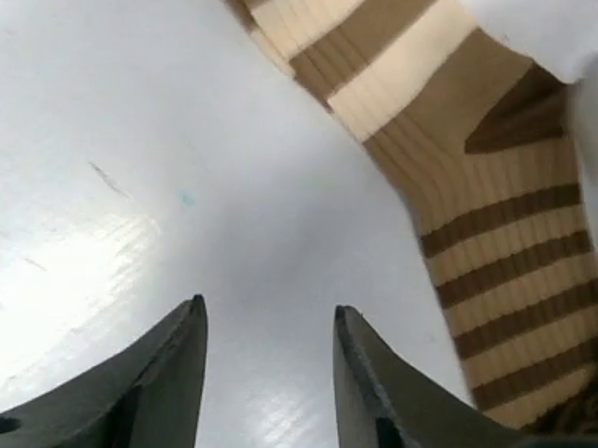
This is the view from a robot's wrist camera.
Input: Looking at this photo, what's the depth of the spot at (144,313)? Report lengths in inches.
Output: Roughly 9.7 inches.
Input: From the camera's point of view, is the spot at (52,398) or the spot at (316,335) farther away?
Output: I think the spot at (316,335).
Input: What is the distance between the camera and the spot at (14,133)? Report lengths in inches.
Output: I'd say 9.3 inches.
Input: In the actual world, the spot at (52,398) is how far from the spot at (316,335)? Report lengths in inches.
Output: Somewhere around 7.1 inches.
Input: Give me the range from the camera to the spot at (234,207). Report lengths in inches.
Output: Approximately 10.0 inches.
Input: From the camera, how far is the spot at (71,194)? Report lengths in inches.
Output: Its depth is about 9.5 inches.
